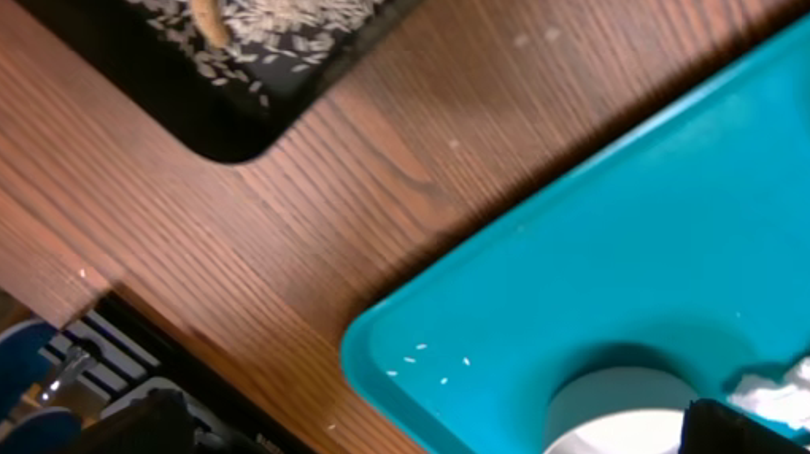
<question>Along the direction of approach, how far does the teal tray at pixel (699, 248) lie ahead of the tips in mm? Tell me briefly.</question>
<answer>169 millimeters ahead.</answer>
<question>The black tray at pixel (216, 116) relative to the end effector axis, up/down, as seen from the wrist camera in mm? Tell me briefly.</question>
<answer>Estimate: 17 millimeters up.</answer>
<question>Which way should the end effector shift to line up with the teal tray at pixel (699, 248), left or right? Tell me briefly.</question>
<answer>Right, no doubt.</answer>
<question>Where is the black tray at pixel (216, 116) left-right relative to the gripper fingers, and how far in mm? Tell me briefly.</question>
<answer>My estimate is 103 millimeters left.</answer>
